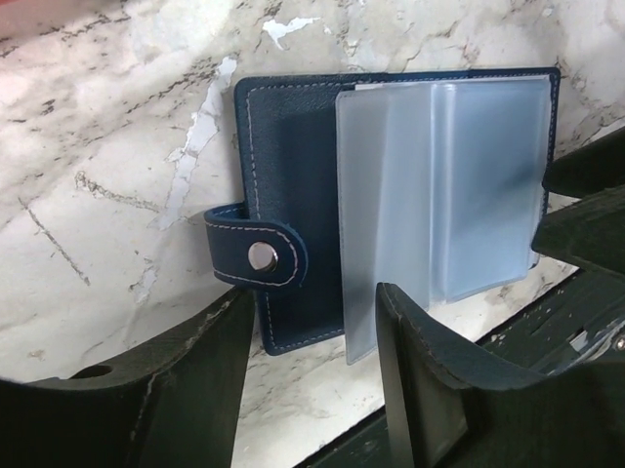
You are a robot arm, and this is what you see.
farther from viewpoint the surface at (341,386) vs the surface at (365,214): surface at (341,386)
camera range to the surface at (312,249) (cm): 16.0
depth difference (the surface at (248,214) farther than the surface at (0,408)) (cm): 10.8
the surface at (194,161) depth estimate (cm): 14.2
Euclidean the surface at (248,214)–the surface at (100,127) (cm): 5.2
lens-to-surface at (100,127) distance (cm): 12.8
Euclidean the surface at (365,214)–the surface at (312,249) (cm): 2.4
